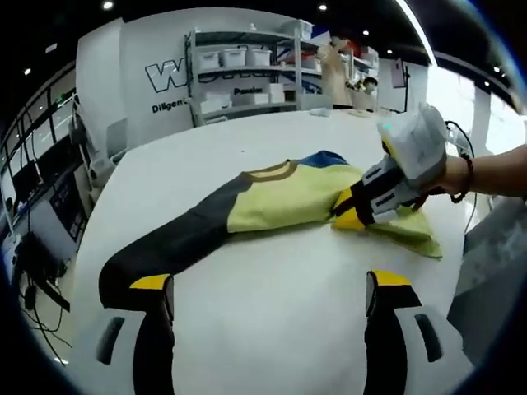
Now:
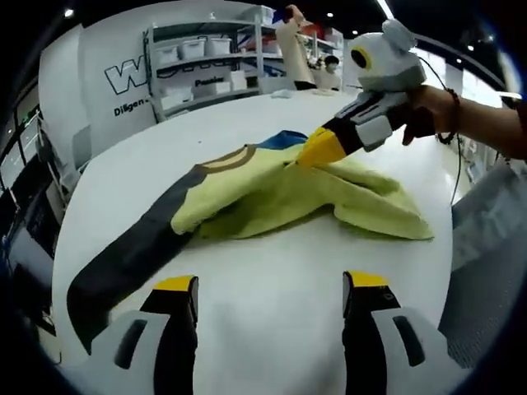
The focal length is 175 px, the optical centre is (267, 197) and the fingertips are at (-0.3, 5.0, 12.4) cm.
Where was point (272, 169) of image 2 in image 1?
[313, 185]
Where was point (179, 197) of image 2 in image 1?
[229, 200]
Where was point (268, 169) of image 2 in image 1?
[309, 185]
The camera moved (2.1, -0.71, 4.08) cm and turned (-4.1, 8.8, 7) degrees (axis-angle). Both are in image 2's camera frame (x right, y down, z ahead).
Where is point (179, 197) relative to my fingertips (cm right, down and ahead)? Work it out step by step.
Match in image 1: (229, 200)
Lens distortion: too large to triangulate
Depth by eye ≈ 24.8 cm
Right of the camera ≈ -13.6 cm
Down from the camera ≈ 0.0 cm
From the fingertips = (right, down, depth) - fingertips = (-13.6, 0.0, 24.8) - (-0.3, 5.0, 12.4) = (-13.3, -5.0, 12.4) cm
Between the fingers? no
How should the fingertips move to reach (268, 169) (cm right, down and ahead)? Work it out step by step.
Match in image 1: (309, 185)
Lens distortion: too large to triangulate
Depth by eye ≈ 18.1 cm
Right of the camera = (x - centre x) * depth / focal length = (268 - 267) * 18.1 / 175 = 0.1 cm
Down from the camera = (y - centre y) * depth / focal length = (169 - 197) * 18.1 / 175 = -2.9 cm
From the fingertips = (right, down, depth) - fingertips = (0.1, -2.9, 18.1) - (-0.3, 5.0, 12.4) = (0.4, -7.9, 5.7) cm
Between the fingers? no
